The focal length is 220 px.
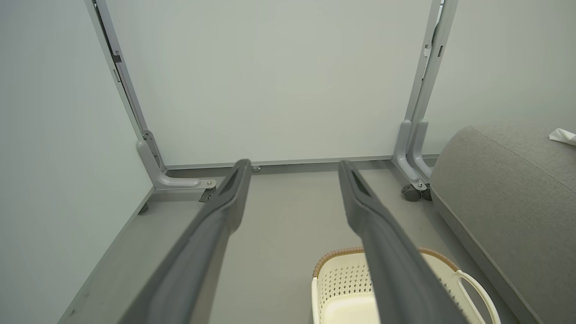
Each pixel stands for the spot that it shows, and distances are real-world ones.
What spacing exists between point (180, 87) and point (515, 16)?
111.4cm

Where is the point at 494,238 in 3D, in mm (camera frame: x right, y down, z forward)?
(447, 182, 463)

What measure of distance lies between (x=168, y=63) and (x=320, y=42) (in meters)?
0.48

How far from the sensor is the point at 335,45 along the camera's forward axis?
2.260 ft

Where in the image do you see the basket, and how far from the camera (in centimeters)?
(342, 288), 50.1 centimeters

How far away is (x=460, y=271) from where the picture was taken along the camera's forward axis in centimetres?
41.1

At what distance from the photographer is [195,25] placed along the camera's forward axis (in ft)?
2.07

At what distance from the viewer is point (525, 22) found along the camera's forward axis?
67.6cm

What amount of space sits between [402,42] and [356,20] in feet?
0.56

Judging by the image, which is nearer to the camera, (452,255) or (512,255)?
(512,255)

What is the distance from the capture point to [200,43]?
2.160 feet

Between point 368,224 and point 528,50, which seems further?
point 528,50

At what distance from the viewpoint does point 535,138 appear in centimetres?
46.1

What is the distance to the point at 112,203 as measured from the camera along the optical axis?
0.57 m

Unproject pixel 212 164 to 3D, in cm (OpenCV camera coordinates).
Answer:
(-30.4, 4.0, 88.5)

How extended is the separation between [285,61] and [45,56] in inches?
22.14

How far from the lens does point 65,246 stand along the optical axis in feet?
1.42

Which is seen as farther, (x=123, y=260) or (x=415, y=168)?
(x=415, y=168)
